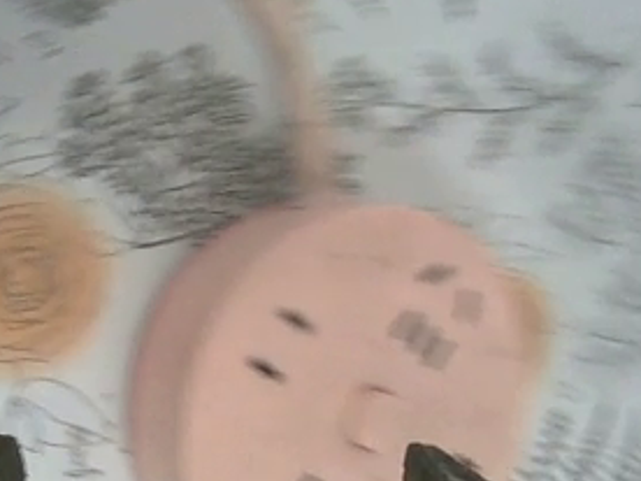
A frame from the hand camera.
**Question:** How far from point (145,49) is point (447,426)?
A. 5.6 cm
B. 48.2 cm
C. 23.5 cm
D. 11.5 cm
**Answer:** D. 11.5 cm

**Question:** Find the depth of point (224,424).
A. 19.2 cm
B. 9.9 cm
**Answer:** A. 19.2 cm

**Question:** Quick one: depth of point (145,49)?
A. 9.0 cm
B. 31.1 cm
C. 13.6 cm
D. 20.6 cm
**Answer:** D. 20.6 cm

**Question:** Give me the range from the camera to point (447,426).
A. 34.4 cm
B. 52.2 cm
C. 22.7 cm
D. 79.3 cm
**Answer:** C. 22.7 cm

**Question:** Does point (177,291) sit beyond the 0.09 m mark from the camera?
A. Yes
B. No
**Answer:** A. Yes

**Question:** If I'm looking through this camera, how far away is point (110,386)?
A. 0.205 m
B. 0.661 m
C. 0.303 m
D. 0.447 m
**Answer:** A. 0.205 m

